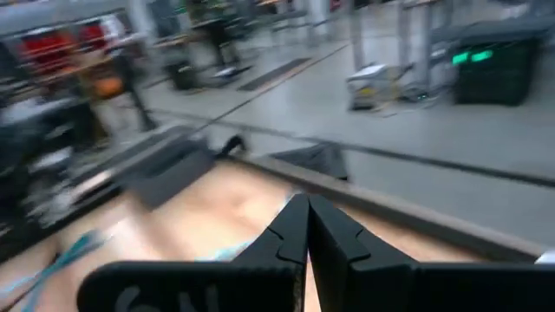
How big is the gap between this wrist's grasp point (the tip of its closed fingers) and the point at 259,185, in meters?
0.421

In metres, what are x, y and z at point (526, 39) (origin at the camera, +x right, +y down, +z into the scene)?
(1.651, -0.790, 1.877)

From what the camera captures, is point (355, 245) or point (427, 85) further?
point (427, 85)

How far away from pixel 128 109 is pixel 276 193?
4413 millimetres

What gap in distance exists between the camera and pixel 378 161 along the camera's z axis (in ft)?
6.245

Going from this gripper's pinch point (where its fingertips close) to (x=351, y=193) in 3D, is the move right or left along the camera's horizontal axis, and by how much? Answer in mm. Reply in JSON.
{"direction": "right", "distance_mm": 93}

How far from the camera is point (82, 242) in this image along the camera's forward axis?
19.28 inches

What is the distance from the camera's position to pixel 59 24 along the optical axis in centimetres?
388.2

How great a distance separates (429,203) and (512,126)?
958 millimetres

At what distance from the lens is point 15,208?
19.74 inches

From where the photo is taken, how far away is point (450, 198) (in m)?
1.463

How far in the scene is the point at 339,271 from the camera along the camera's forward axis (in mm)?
67

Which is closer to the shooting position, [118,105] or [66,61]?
[66,61]

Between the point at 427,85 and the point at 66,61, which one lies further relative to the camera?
the point at 66,61

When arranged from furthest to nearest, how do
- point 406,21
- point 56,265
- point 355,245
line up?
point 406,21, point 56,265, point 355,245

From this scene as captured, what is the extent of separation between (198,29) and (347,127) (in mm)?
3424

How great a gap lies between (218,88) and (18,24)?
2.662 meters

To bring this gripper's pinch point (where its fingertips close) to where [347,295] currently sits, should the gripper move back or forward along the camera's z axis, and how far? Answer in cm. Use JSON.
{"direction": "back", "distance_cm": 4.7}

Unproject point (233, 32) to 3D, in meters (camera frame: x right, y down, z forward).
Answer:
(-0.847, -2.166, 4.893)

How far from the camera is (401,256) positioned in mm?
62

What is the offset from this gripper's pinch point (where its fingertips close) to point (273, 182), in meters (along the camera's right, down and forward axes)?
(-0.026, 0.030, 0.414)

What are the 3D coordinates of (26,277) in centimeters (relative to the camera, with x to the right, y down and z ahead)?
(-41.8, 19.9, 45.5)

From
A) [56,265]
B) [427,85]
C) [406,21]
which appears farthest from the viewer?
[406,21]

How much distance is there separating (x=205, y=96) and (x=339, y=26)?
287.5 cm

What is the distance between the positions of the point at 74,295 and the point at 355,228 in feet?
1.608

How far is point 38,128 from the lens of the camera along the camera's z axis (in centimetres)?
41.4

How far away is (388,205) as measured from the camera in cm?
38.0
